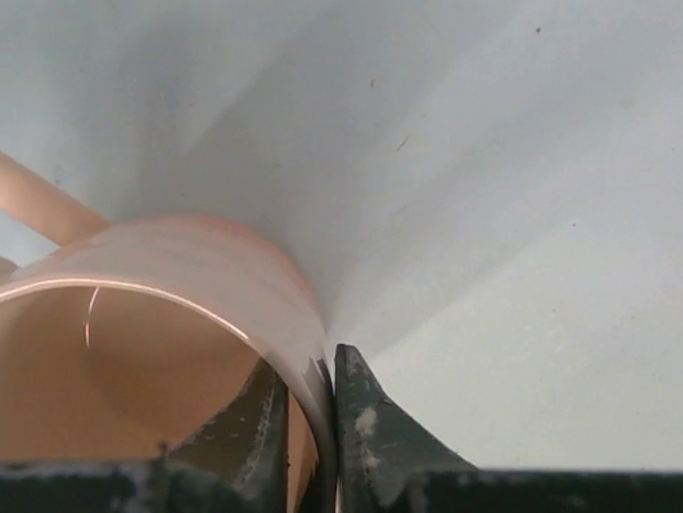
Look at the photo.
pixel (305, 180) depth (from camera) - 18.7 centimeters
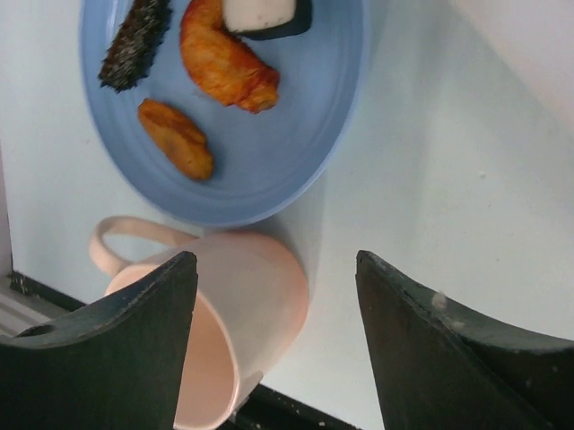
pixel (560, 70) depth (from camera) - 16.5 centimeters
